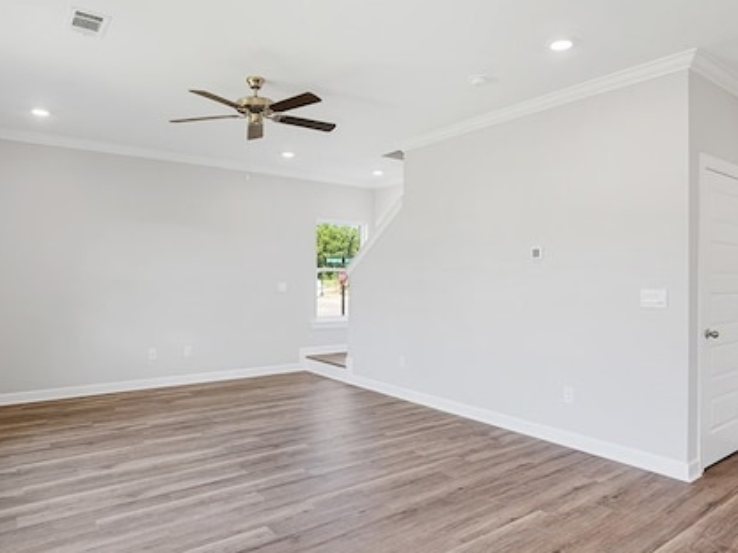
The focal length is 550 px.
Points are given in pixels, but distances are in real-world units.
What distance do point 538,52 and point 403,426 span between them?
124 inches

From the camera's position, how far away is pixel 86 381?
6.06m

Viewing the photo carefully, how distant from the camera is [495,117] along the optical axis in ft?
15.6

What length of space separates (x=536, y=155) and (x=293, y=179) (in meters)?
3.93

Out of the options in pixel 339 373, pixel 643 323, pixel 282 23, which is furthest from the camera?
pixel 339 373

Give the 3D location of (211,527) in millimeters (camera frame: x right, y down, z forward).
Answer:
(-821, 1317, 2911)

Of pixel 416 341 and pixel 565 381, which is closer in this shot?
pixel 565 381

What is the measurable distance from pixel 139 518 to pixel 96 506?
348mm

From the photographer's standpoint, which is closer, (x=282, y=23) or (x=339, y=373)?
(x=282, y=23)

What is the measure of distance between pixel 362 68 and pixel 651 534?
332cm

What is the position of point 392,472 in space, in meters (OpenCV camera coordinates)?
(0.17, 1.32, 3.70)

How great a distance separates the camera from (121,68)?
3875mm

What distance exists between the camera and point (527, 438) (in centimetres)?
440

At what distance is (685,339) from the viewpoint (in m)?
3.51

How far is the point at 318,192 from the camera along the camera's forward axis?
7832 mm

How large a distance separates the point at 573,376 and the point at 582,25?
2.48 metres

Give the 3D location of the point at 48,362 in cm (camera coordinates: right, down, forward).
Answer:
(-334, 90, 584)

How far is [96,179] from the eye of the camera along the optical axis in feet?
20.1

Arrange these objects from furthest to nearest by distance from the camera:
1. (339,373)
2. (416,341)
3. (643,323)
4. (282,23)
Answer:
(339,373) > (416,341) > (643,323) > (282,23)

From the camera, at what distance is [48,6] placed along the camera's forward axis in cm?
301

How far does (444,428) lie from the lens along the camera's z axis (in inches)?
186

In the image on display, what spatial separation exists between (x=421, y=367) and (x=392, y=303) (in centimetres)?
78

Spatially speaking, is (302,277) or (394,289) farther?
(302,277)
